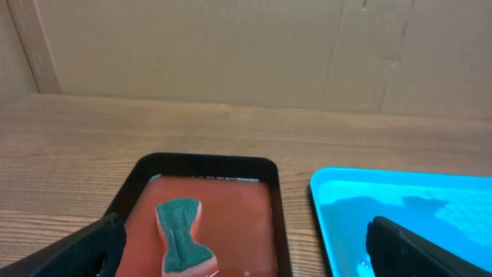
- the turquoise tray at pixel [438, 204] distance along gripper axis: 20 cm.
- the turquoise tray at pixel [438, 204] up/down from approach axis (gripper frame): Down by 16 cm.
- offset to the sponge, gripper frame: Left by 5 cm, then down by 13 cm, then forward by 8 cm.
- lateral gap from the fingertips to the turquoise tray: Right by 27 cm.
